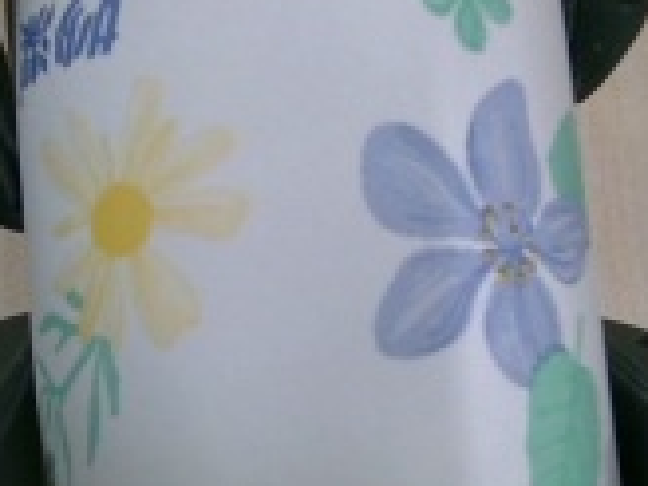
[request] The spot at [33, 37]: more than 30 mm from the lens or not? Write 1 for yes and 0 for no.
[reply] 1
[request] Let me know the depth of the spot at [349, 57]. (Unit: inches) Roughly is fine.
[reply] about 2 in
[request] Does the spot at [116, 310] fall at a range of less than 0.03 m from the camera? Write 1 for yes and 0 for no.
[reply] 0
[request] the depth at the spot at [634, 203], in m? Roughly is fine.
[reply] about 0.17 m
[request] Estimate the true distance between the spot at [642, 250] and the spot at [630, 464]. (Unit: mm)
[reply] about 102 mm
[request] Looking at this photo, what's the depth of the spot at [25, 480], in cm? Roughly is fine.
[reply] about 7 cm
